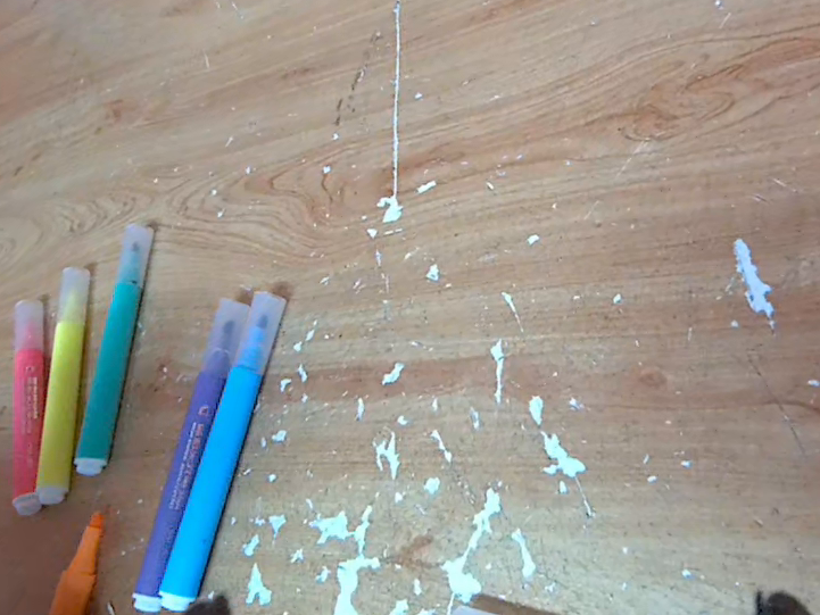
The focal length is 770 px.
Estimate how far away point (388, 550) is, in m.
0.299
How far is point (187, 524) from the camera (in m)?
0.339
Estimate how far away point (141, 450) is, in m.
0.397
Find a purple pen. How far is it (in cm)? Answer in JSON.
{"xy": [233, 309], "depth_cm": 39.0}
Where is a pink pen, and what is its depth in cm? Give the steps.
Location: (29, 384)
Opposite edges: (26, 515), (31, 300)
Size in pixels = sqrt((31 - 26)^2 + (515 - 300)^2) = 215 px
True size ≈ 13.3 cm
Depth = focal length * true size / size in pixels = 770 * 13.3 / 215 = 47.6 cm
